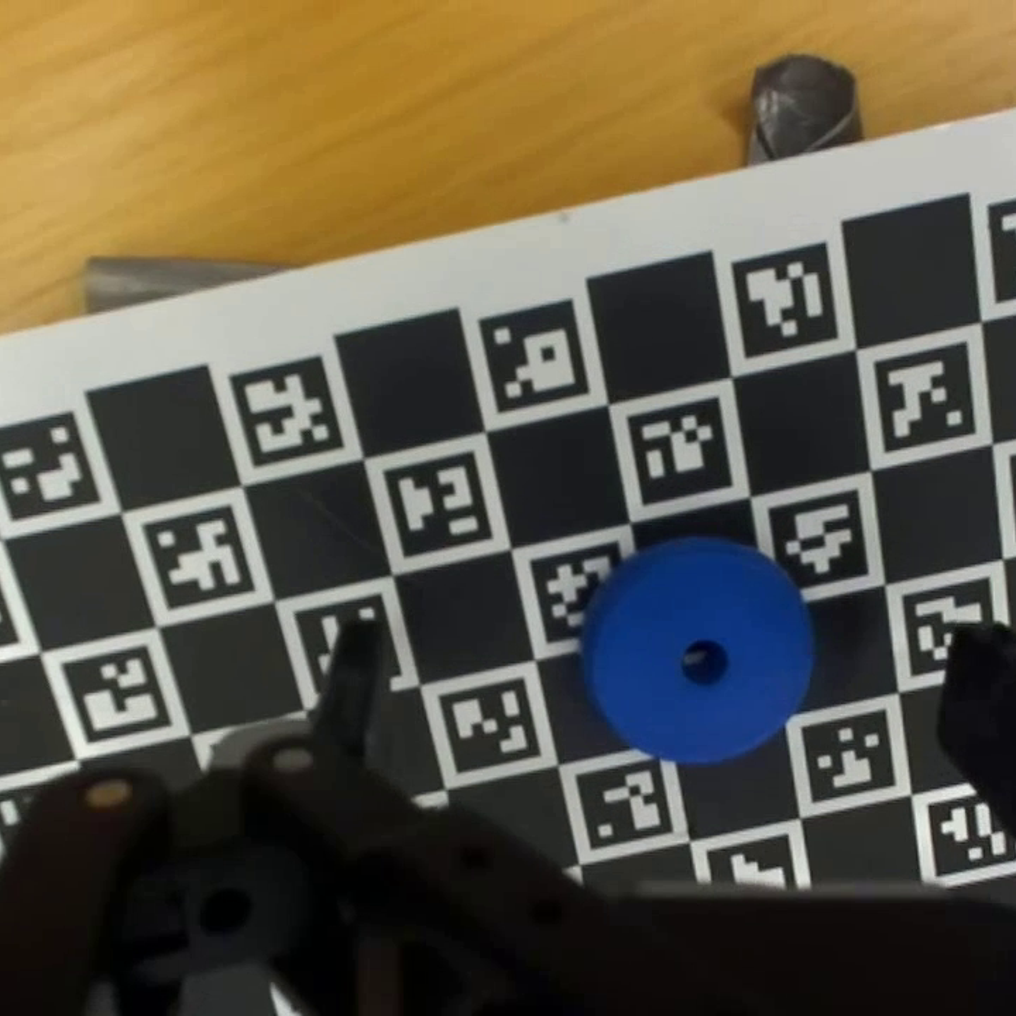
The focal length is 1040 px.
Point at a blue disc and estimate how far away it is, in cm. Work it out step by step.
Pixel: (700, 651)
Edges: (582, 650), (813, 650)
Span in the image = 813 - 582 = 231 px
Actual span ≈ 3.7 cm
Depth = focal length × actual span / span in the image = 1040 × 3.7 / 231 = 16.7 cm
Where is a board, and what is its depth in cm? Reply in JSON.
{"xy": [951, 357], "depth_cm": 16.4}
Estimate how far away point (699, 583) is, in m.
0.162
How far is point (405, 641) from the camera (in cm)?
17.3
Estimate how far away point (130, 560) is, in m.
0.168
